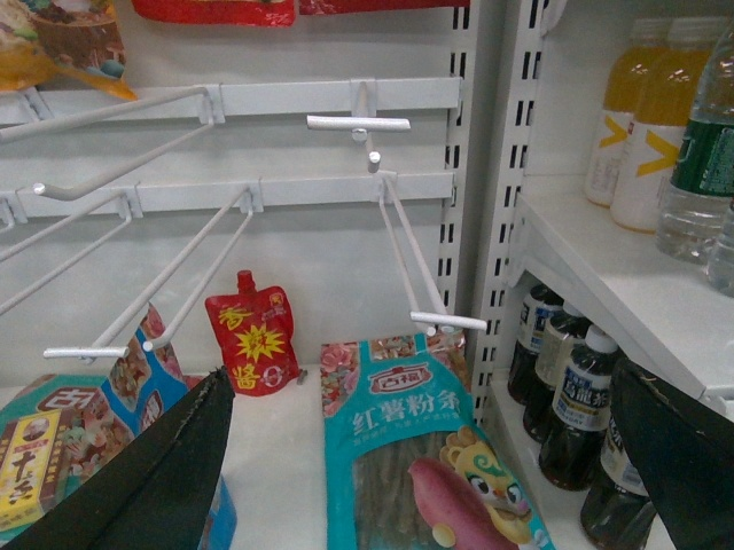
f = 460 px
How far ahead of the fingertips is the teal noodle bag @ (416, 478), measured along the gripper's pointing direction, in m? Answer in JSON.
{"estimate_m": 0.203}
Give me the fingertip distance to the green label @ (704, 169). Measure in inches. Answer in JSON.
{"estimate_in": 14.6}
